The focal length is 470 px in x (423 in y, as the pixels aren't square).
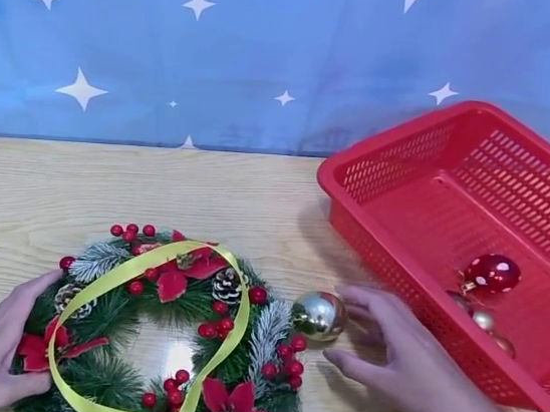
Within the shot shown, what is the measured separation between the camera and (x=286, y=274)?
22.50 inches

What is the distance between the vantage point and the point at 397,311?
0.473 metres

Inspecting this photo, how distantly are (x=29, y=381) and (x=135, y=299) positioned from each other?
14.5 centimetres

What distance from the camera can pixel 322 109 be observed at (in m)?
0.629

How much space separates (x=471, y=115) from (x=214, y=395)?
18.89 inches

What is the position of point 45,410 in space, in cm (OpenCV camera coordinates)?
(-19.2, 19.5, 36.7)

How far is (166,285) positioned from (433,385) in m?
0.249

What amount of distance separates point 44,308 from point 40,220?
0.162m

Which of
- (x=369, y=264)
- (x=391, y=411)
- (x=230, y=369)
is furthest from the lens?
(x=369, y=264)

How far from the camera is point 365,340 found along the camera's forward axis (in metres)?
0.538

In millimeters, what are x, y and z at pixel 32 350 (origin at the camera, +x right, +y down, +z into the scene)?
(-215, 145, 387)

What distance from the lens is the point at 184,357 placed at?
1.575 ft

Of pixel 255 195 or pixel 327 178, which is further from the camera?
pixel 255 195

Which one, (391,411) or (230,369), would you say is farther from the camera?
(391,411)

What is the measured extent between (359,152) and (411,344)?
0.753 ft

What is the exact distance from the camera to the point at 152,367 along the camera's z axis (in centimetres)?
46.8

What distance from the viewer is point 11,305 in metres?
0.386

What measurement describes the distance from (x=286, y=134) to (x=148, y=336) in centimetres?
34.4

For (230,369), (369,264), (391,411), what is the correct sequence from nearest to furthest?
(230,369), (391,411), (369,264)

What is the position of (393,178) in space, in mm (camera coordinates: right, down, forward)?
(144, -37, 646)

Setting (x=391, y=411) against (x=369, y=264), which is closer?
(x=391, y=411)

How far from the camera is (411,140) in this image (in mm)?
611

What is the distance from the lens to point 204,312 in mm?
505
